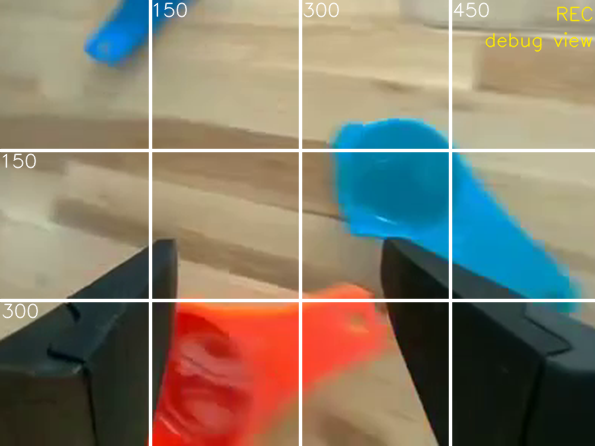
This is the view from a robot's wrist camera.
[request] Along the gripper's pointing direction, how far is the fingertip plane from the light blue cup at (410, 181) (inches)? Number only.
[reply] 5.7
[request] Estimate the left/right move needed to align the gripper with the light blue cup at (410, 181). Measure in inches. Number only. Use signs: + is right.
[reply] 3.1
